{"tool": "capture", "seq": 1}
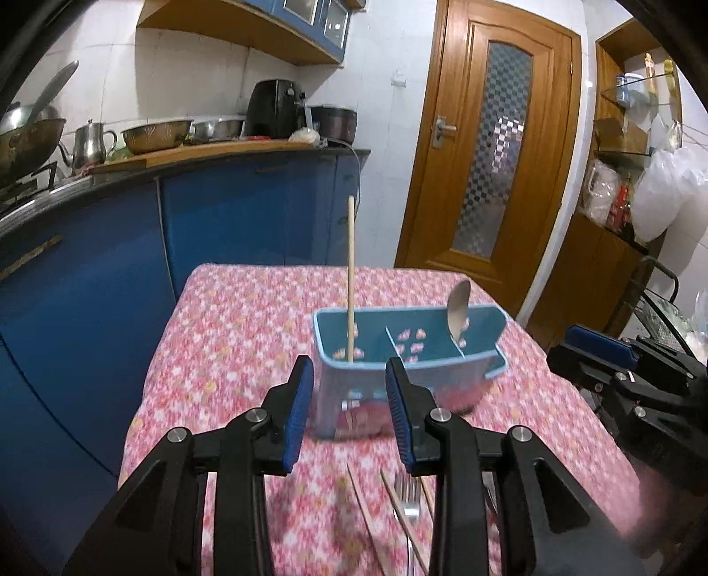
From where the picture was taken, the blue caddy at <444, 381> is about 20 centimetres away.
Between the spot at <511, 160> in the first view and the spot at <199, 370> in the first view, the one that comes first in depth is the spot at <199, 370> in the first view.
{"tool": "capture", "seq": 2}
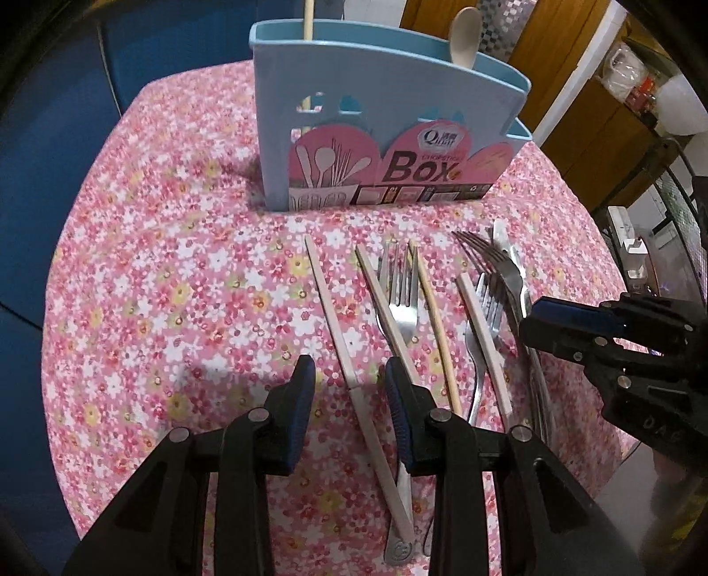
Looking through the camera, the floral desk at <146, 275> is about 13 centimetres away.
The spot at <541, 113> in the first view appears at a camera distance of 94 centimetres.
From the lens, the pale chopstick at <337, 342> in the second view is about 13 centimetres away.
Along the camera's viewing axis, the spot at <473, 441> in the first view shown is 7 centimetres out.
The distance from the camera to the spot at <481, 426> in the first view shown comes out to 25 centimetres.
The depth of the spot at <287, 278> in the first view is 47 centimetres.
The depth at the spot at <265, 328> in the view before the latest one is 35 centimetres.
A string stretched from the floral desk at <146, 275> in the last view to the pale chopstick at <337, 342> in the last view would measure 12 centimetres.
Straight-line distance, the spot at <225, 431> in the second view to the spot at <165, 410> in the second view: 7 centimetres.
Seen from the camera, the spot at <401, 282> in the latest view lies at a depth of 15 centimetres.
